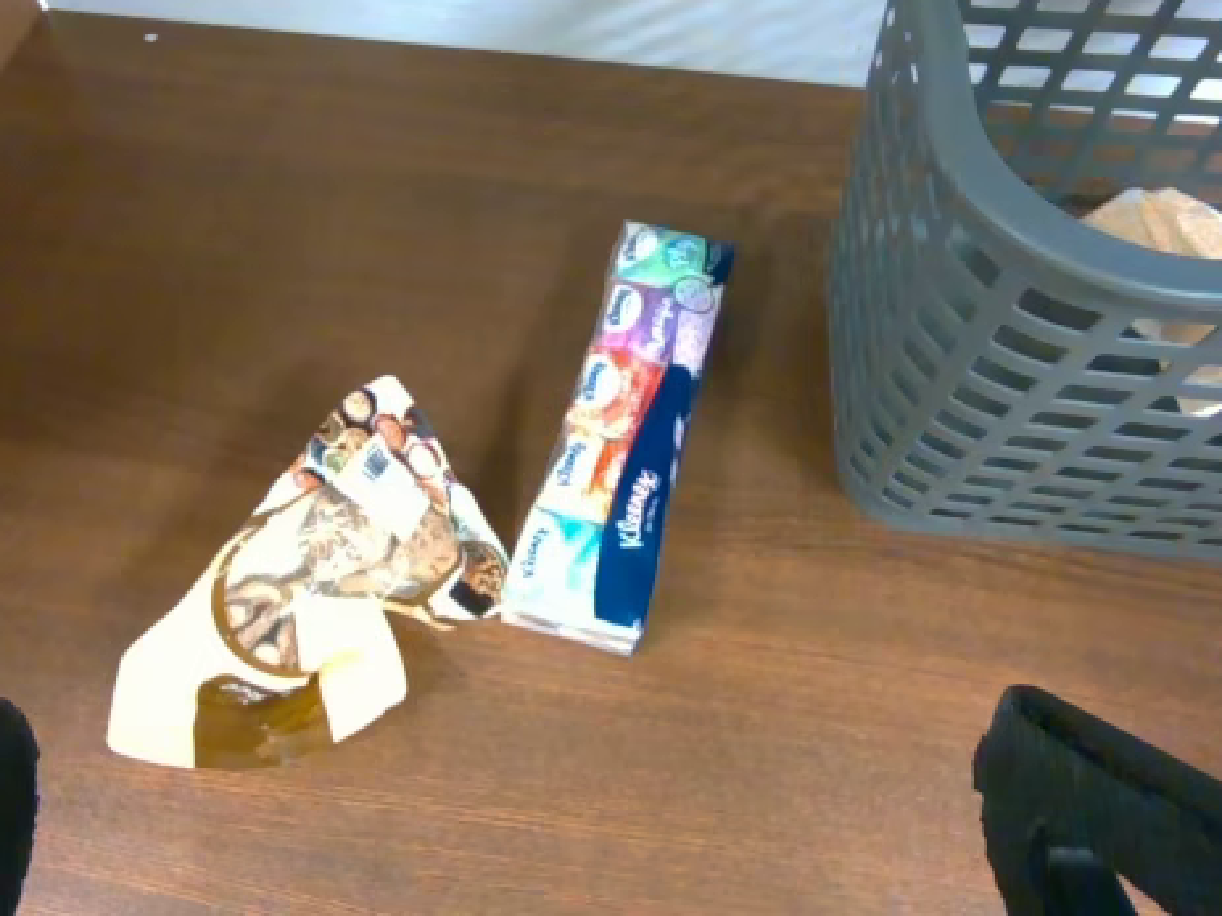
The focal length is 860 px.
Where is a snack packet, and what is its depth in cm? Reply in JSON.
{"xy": [259, 674], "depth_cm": 42.4}
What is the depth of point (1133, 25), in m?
0.462
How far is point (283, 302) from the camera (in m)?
0.594
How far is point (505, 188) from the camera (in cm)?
64.5
